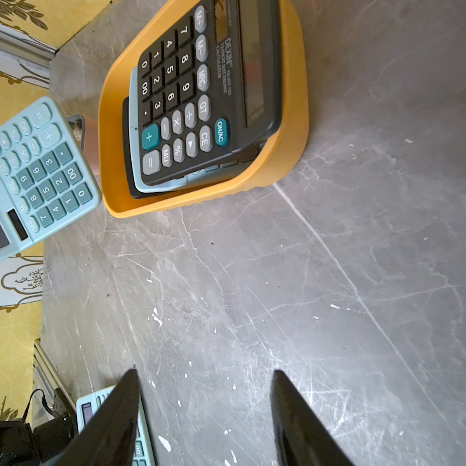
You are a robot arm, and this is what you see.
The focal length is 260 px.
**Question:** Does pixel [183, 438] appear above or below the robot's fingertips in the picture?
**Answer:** below

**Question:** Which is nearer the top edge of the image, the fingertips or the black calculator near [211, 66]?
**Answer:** the black calculator near [211, 66]

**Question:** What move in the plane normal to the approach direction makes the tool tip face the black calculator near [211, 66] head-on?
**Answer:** 0.7 cm right / 10.5 cm up

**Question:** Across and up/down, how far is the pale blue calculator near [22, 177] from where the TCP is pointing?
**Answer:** 19.9 cm left / 1.1 cm up

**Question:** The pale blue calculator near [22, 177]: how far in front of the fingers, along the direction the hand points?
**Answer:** 22.2 cm

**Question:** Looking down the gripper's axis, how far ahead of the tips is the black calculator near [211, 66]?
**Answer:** 16.3 cm

